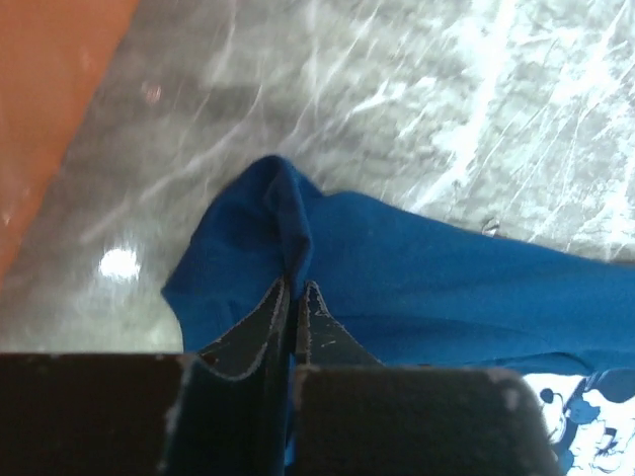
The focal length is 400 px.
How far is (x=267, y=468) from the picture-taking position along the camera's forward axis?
0.075 metres

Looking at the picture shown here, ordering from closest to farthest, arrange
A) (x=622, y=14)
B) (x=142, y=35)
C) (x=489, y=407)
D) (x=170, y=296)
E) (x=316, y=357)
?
1. (x=489, y=407)
2. (x=316, y=357)
3. (x=142, y=35)
4. (x=170, y=296)
5. (x=622, y=14)

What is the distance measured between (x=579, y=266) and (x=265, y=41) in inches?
8.28

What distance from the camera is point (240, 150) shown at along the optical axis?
168 millimetres

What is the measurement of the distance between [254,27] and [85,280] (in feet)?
0.410

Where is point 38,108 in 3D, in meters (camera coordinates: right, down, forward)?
(-0.103, -0.048, 0.145)

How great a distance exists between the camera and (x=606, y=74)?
0.680ft

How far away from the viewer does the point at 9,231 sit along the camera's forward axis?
15.3 centimetres

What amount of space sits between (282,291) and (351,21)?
118 millimetres

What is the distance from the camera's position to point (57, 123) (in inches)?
5.80

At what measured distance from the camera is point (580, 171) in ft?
0.721

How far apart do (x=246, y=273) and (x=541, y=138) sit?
0.167 meters

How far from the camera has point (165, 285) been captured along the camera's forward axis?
0.569 feet

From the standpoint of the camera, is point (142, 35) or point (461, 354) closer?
point (142, 35)

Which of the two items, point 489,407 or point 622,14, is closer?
point 489,407

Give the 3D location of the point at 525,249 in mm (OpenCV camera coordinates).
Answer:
(114, 6, 217)

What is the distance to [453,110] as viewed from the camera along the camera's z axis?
0.190 meters

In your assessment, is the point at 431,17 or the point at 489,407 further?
the point at 431,17

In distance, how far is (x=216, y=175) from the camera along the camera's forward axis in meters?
0.168

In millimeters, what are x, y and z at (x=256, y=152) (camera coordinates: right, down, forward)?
(-26, -37, 170)

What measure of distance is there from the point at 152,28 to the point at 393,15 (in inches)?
3.89

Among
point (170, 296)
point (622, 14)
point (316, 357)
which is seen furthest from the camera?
point (622, 14)

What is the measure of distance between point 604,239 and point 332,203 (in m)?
0.178
